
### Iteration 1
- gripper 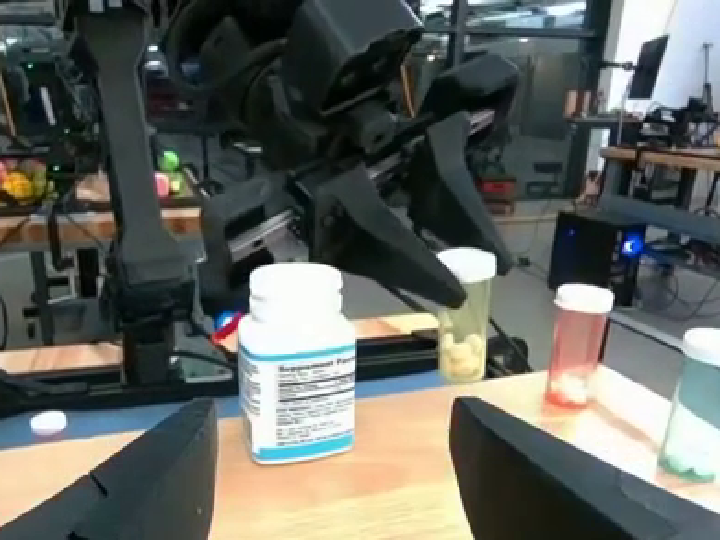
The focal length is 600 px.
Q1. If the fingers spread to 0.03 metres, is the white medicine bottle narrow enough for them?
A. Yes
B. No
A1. B


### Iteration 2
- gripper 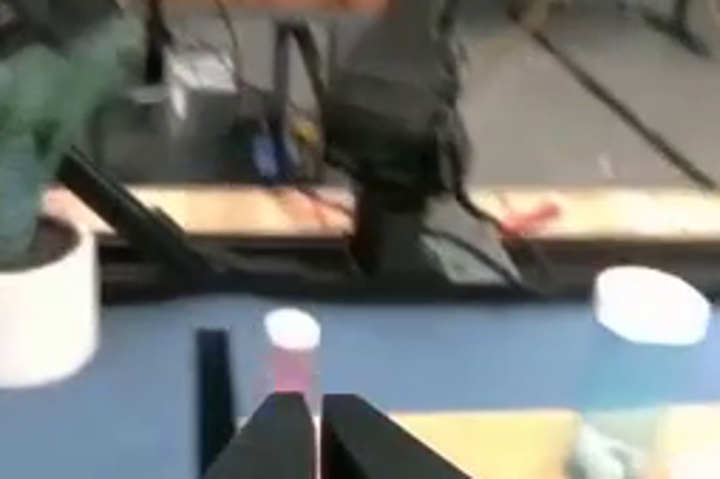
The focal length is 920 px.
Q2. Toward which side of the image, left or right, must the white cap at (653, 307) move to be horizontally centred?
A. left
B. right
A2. A

